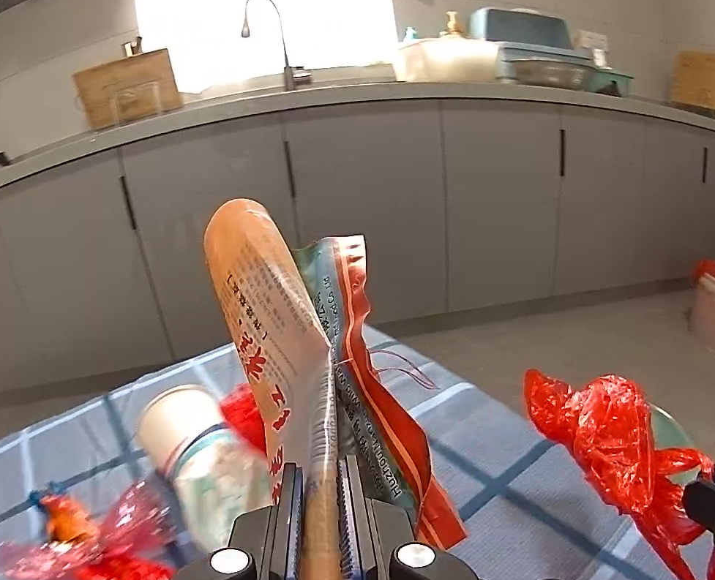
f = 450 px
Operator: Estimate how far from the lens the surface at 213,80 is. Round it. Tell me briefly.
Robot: 149 cm, roughly.
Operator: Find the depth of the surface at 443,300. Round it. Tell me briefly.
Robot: 140 cm from the camera.
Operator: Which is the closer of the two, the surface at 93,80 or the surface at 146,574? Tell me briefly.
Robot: The surface at 146,574.
